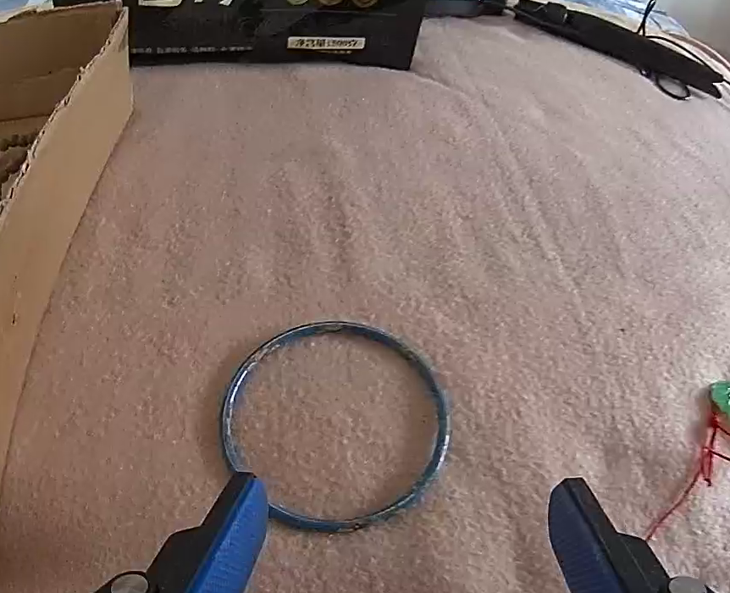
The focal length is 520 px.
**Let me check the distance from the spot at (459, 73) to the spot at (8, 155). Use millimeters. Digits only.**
276

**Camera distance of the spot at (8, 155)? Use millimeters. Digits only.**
218

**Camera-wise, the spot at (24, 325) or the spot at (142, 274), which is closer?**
spot at (24, 325)

